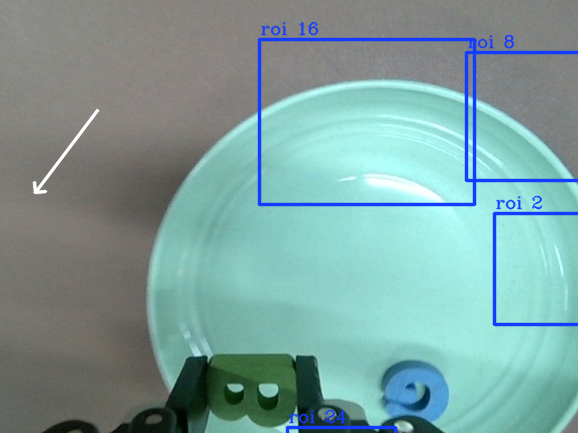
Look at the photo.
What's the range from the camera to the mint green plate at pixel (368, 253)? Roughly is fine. Approximately 0.21 meters
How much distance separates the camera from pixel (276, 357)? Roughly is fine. Approximately 0.15 meters
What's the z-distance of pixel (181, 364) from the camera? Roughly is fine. Approximately 0.21 meters
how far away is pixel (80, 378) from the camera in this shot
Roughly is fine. Approximately 0.23 meters
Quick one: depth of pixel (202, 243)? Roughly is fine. Approximately 0.21 meters
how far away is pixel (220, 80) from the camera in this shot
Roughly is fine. Approximately 0.21 meters
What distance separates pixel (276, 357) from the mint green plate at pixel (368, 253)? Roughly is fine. Approximately 0.08 meters
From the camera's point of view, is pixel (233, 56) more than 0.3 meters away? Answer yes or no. No
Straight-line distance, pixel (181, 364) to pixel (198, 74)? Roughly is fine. Approximately 0.14 meters
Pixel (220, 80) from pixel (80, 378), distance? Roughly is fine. Approximately 0.17 meters
